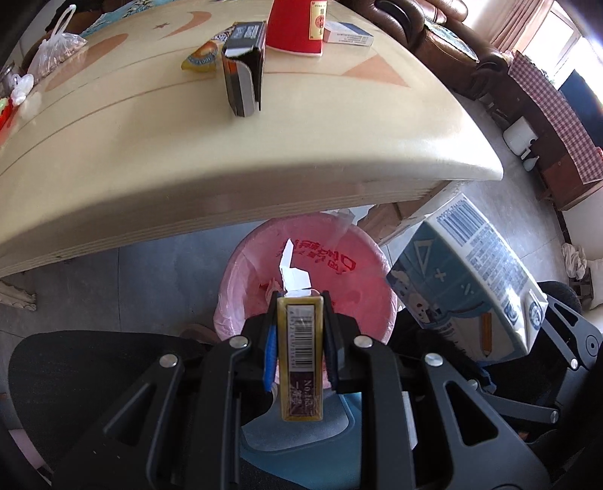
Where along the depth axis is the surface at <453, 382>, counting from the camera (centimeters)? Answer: I'd estimate 5 cm.
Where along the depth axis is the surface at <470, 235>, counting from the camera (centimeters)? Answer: I'd estimate 8 cm.
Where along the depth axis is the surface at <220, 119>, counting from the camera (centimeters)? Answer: I'd estimate 15 cm.
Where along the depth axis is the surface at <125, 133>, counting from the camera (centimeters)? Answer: I'd estimate 13 cm.
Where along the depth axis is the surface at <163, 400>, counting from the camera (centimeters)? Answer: I'd estimate 5 cm.
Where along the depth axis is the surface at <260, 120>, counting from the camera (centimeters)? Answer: I'd estimate 15 cm.
